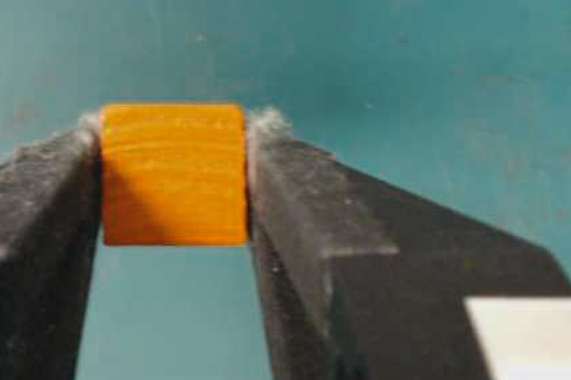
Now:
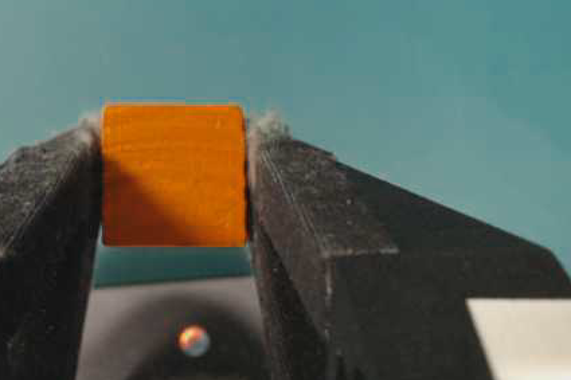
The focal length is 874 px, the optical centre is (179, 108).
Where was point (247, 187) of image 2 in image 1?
moved
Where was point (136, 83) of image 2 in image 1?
out of view
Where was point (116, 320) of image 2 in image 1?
out of view
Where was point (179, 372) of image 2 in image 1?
out of view
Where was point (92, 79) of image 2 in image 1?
out of view
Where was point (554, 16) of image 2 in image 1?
out of view
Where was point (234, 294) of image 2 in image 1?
out of view
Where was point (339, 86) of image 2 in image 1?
out of view
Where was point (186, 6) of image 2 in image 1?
out of view
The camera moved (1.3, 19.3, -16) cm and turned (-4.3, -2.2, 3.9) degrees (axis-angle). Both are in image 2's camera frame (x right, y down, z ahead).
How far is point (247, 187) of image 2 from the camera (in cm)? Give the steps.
Match in image 1: it moved, so can't triangulate
Depth ≈ 15.3 cm
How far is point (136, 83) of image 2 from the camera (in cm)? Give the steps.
Match in image 1: out of view, so can't triangulate
Depth ≈ 37.2 cm
